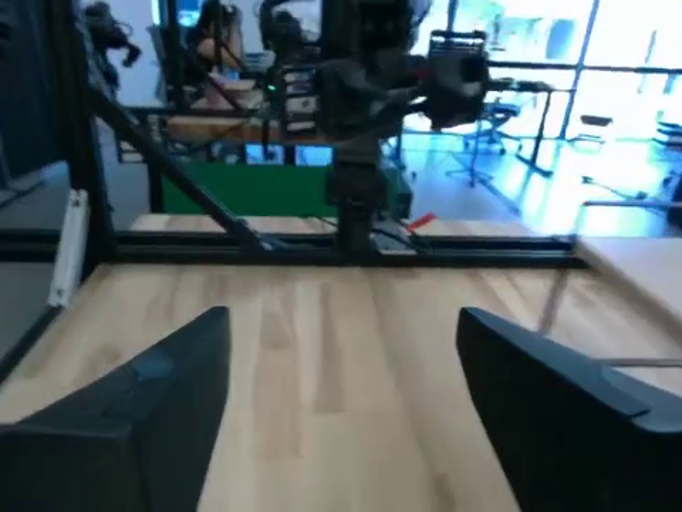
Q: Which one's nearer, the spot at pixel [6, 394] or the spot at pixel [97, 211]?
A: The spot at pixel [6, 394]
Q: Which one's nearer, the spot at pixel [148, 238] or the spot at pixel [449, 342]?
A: The spot at pixel [449, 342]
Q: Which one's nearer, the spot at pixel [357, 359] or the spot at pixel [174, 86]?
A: The spot at pixel [357, 359]
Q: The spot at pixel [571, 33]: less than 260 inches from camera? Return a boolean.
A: True
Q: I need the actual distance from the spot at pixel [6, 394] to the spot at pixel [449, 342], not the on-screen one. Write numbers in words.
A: Seventeen inches
